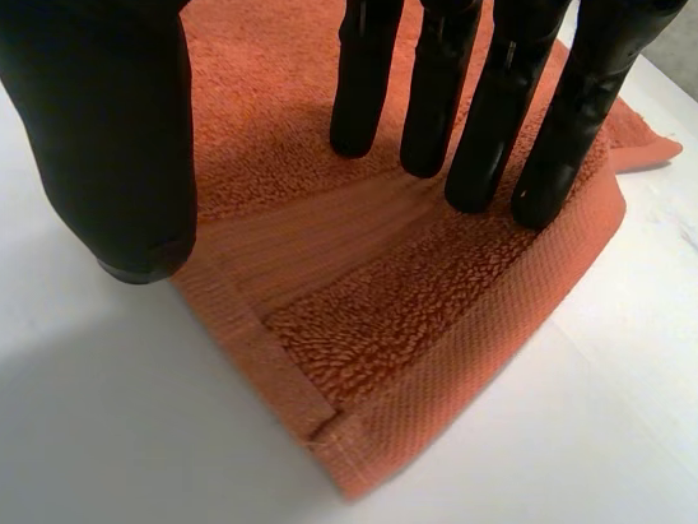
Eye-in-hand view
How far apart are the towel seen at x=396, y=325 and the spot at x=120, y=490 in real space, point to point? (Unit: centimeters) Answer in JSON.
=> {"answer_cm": 7.9}
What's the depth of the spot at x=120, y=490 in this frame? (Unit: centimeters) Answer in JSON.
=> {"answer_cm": 10.1}
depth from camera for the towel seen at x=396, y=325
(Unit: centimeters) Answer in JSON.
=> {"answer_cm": 14.6}
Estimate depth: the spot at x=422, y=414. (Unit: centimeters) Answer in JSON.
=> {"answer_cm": 13.1}
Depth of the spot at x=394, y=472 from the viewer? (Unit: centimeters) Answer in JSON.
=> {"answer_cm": 12.1}
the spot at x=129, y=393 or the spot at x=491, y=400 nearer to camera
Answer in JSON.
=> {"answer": "spot at x=129, y=393"}
